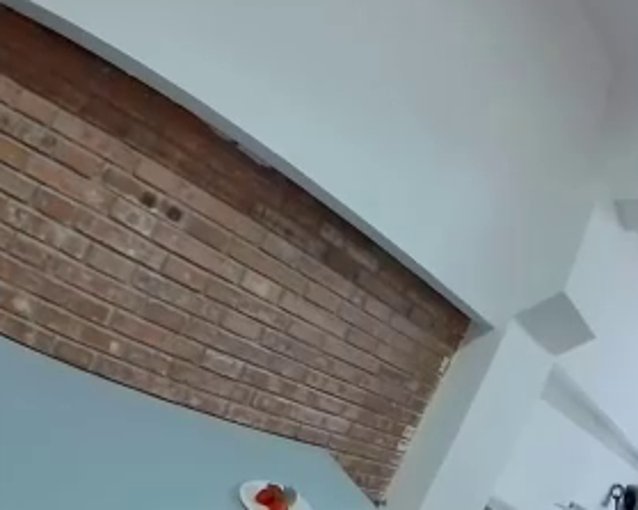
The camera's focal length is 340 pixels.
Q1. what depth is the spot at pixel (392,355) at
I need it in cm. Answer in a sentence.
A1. The camera is separated from the spot at pixel (392,355) by 113.4 centimetres.

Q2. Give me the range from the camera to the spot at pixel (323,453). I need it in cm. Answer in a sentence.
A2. From the viewpoint of this photo, the spot at pixel (323,453) is 97.2 centimetres away.

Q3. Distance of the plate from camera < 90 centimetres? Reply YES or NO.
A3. YES.

